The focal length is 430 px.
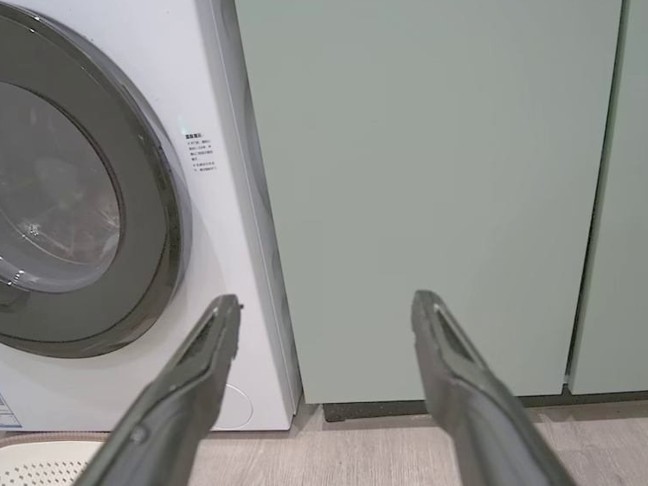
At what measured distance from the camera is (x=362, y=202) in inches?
21.59

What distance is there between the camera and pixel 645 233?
544 mm

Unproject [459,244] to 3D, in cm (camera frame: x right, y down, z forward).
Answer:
(18.3, 0.2, 56.6)

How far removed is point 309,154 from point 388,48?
152 mm

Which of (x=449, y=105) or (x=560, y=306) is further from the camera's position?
(x=560, y=306)

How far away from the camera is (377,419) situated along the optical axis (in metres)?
0.765

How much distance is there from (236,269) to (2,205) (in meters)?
0.378

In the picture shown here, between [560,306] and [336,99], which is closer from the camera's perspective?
[336,99]

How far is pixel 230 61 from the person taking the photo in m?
0.496

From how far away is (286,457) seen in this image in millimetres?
713

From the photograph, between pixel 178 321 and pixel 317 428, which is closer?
pixel 178 321

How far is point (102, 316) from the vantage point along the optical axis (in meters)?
0.608

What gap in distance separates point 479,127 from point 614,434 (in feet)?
1.855

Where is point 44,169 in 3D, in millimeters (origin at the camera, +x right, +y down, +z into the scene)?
(-395, -105, 587)

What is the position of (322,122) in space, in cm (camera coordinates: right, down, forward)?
(-0.1, -14.6, 50.7)

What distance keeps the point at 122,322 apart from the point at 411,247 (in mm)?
422

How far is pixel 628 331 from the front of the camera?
0.608m

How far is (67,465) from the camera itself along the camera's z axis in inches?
24.74

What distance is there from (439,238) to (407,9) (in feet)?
0.915

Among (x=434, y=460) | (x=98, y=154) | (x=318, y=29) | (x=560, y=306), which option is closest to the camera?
(x=318, y=29)

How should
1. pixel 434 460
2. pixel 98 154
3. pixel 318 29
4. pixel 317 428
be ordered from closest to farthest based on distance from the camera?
pixel 318 29 < pixel 98 154 < pixel 434 460 < pixel 317 428

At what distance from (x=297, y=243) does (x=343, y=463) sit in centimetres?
38.2

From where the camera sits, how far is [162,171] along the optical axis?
51.2 cm
